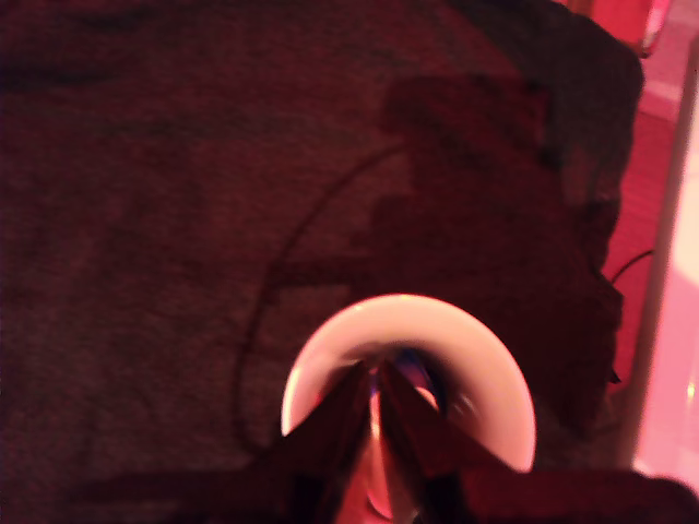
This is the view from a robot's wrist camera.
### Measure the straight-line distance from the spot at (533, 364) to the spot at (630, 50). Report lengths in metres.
0.207 metres

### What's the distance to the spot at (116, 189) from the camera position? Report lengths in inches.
10.5 inches

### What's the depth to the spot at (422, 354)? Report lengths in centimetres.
20.8 centimetres

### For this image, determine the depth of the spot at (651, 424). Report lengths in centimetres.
23.2 centimetres

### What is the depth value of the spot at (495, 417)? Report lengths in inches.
6.9 inches

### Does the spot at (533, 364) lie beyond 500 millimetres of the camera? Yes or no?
no

